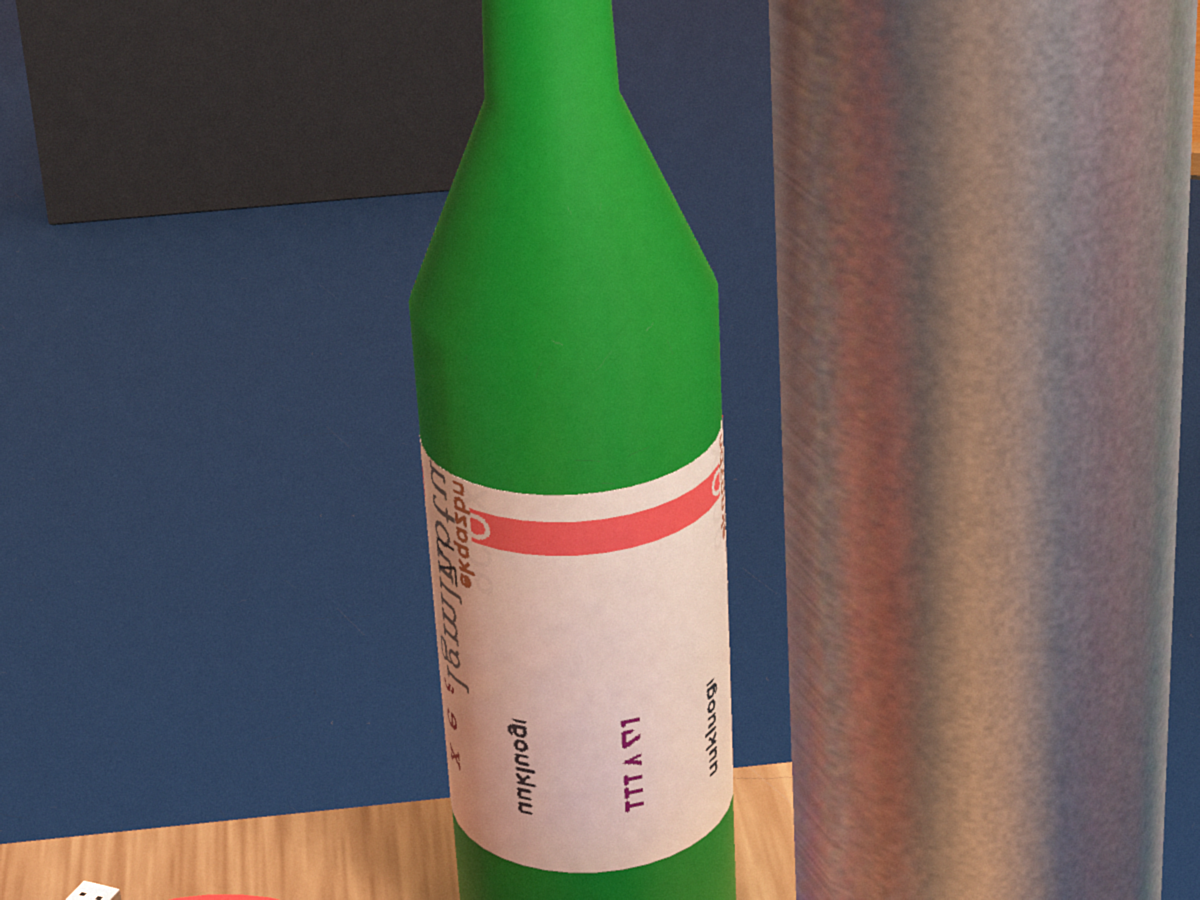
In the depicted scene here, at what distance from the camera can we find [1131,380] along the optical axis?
36.5cm

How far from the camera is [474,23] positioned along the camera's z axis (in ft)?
10.609

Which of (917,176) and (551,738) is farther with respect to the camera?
(551,738)

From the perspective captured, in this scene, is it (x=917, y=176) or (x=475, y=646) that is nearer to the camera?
(x=917, y=176)

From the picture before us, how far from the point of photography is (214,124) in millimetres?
3253

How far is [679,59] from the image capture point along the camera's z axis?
146.09 inches

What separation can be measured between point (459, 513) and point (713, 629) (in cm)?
7.4

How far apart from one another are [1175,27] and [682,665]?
36.8 cm

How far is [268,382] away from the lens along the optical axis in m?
2.878

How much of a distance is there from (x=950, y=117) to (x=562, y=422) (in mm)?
319

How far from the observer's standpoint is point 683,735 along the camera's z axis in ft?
2.317

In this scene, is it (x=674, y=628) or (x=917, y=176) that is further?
(x=674, y=628)

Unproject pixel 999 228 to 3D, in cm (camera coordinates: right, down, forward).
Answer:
(5.0, -2.8, 34.8)

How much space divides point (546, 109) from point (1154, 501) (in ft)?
0.958

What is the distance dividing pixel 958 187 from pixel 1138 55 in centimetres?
2.7

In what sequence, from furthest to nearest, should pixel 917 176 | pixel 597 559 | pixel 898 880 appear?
pixel 597 559 > pixel 898 880 > pixel 917 176

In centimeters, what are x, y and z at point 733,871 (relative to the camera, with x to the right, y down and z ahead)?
(3.6, 11.4, 75.2)

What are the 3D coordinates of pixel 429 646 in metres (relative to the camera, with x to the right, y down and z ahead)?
(-0.147, 0.169, 2.392)

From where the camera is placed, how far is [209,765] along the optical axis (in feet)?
7.360

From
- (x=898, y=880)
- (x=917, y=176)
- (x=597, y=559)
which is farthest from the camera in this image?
(x=597, y=559)

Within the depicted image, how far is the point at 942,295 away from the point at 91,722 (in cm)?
202.5

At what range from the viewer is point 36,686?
2.364 m

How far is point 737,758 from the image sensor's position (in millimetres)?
2216
